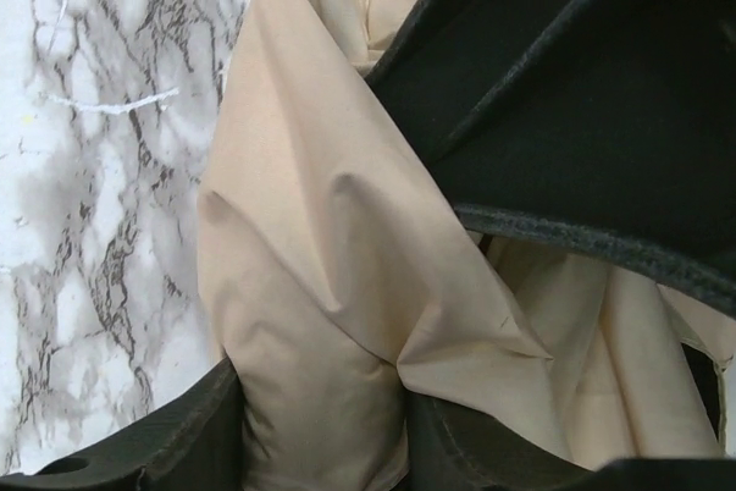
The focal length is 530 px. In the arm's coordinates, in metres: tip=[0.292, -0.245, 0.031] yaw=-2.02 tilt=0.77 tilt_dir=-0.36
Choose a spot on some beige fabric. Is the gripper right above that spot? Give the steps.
Beige fabric: at (357, 296)
Where the gripper would land: (327, 366)
Offset right in the picture: about 0.012 m
Offset up in the picture: about 0.024 m
Picture right, in the arm's axes = (cos(yaw), sin(yaw)) = (cos(-2.02), sin(-2.02)) = (-0.434, -0.901)
Picture up, in the arm's axes = (-sin(yaw), cos(yaw)) = (0.901, -0.434)
Move = offset right * picture right + offset up * picture up = 0.012 * (-0.434, -0.901) + 0.024 * (0.901, -0.434) = (0.016, -0.021) m
New position = tip + move = (0.292, -0.245) + (0.016, -0.021) = (0.308, -0.266) m
Length of the move = sqrt(0.016^2 + (-0.021)^2) = 0.026 m
Lined up (within 0.02 m)? 0.026 >= 0.02, so no
